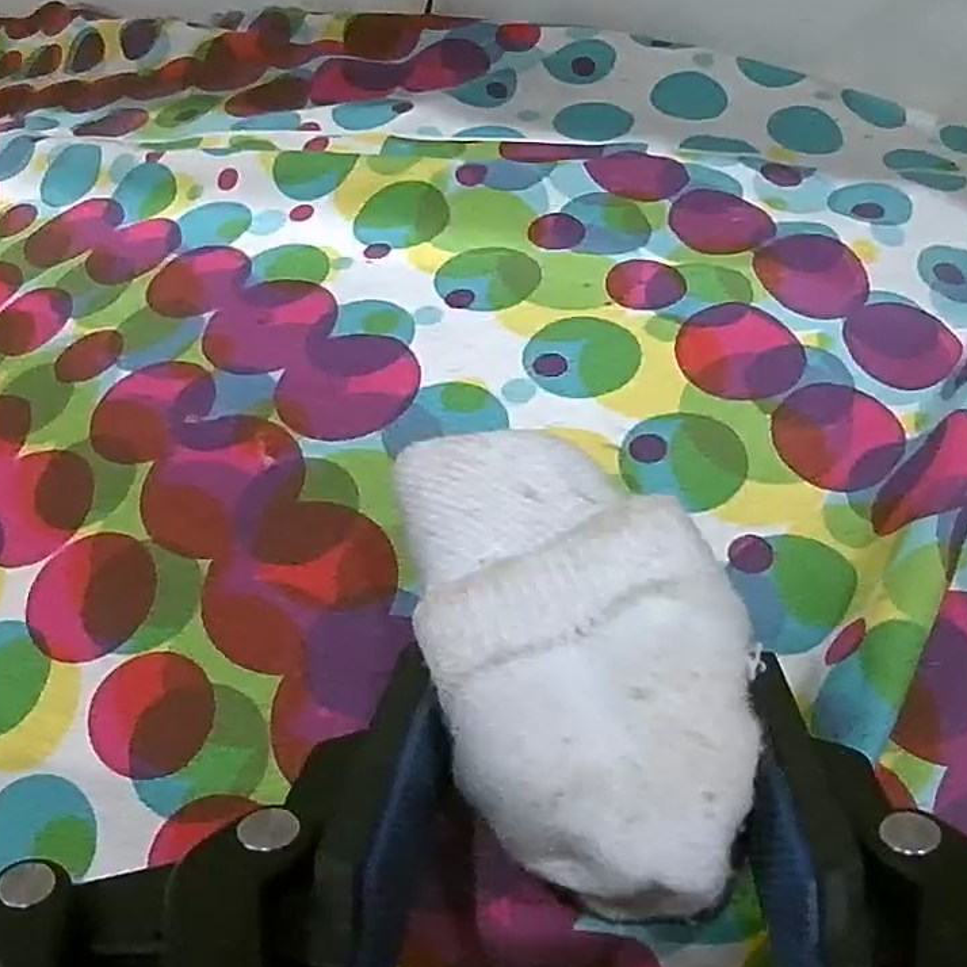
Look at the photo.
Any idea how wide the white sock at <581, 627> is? around 3.8 cm
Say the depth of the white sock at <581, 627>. around 9.7 cm
